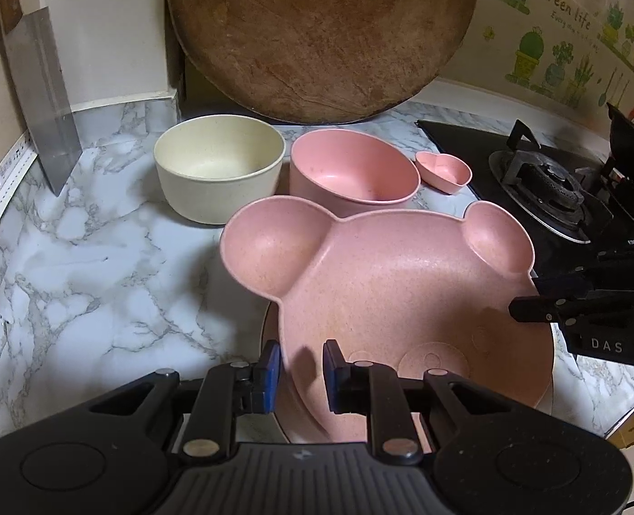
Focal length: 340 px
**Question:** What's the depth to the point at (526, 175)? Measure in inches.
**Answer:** ~15.8 in.

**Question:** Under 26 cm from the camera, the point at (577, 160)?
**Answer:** No.

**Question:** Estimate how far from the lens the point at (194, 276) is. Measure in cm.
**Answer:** ~24.3 cm.

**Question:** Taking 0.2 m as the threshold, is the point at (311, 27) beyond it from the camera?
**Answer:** Yes.

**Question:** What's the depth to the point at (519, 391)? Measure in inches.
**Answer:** ~6.8 in.

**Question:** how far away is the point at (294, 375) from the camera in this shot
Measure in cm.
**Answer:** ~14.3 cm.

